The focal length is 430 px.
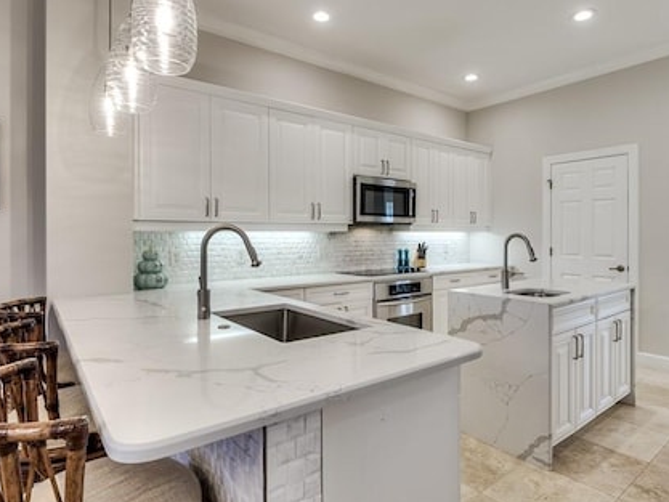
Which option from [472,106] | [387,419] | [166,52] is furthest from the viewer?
[472,106]

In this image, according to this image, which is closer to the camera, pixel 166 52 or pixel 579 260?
pixel 166 52

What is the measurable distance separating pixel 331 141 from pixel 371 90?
110cm

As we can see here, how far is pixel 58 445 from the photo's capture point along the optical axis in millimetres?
1426

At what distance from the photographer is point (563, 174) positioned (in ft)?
14.6

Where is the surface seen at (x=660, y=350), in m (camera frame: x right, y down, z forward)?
(3.04, 0.92, 3.77)

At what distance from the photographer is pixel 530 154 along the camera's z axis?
4799 millimetres

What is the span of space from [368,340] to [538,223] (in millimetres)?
4013

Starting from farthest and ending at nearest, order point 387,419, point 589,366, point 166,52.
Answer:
point 589,366
point 166,52
point 387,419

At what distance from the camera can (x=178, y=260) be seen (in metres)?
3.46

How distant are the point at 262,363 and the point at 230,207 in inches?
90.0

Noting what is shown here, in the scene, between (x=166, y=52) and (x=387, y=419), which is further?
(x=166, y=52)

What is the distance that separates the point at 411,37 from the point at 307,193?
1.67 metres

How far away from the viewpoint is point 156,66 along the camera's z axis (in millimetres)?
1684

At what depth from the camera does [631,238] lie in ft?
12.7

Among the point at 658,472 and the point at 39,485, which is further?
the point at 658,472

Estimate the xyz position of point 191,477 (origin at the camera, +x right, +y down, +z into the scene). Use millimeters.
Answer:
(-381, 615, 1225)

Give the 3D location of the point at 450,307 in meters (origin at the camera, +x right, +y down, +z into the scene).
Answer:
(0.78, 0.37, 2.80)

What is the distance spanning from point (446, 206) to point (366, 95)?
1539mm

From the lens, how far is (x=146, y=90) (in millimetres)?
2138

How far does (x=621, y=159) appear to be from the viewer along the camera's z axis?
3.95 meters

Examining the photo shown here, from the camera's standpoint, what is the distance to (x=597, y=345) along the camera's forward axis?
263 cm

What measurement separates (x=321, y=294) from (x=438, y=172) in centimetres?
221
